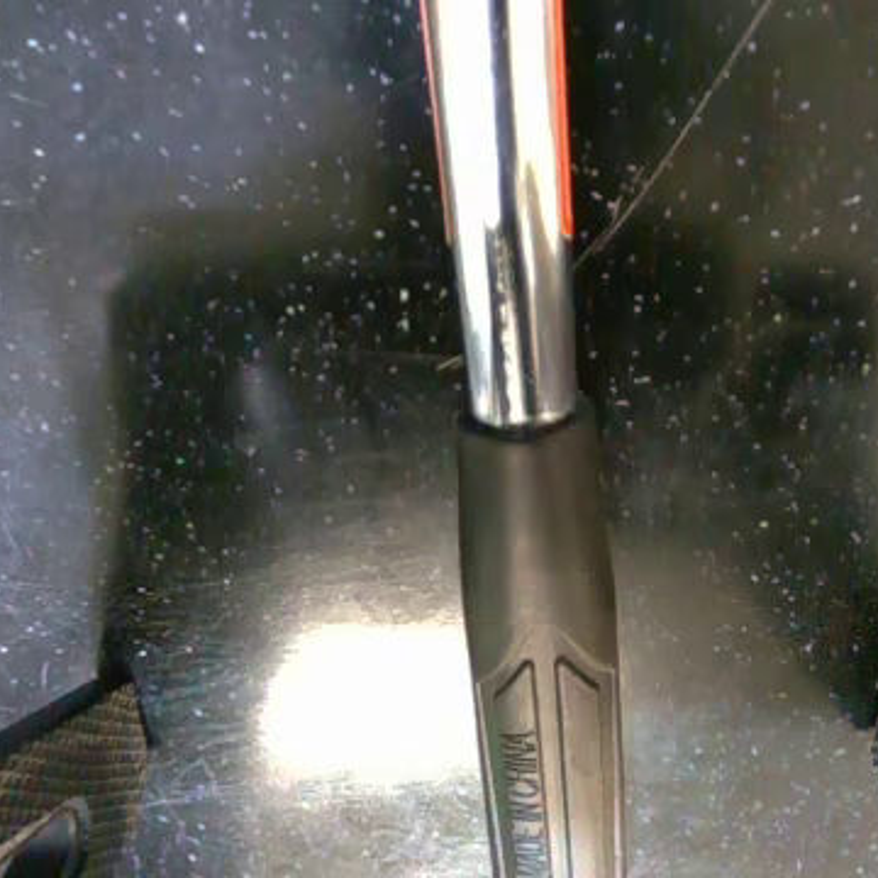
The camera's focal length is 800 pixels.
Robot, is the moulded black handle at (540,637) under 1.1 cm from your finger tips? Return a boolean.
False
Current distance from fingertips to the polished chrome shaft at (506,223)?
2.3 in.
